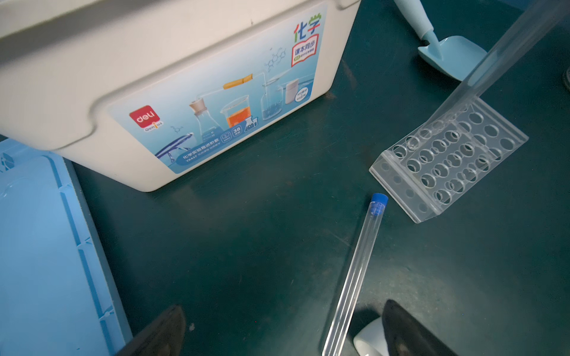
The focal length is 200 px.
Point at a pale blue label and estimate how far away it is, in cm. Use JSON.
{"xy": [216, 113], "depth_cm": 17.1}
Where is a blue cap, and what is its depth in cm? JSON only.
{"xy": [379, 199], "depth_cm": 20.9}
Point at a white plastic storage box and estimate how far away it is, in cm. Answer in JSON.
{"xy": [61, 92], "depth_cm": 10.1}
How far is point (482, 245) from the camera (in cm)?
20.0
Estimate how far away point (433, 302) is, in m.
0.186
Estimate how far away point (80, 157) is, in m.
0.140
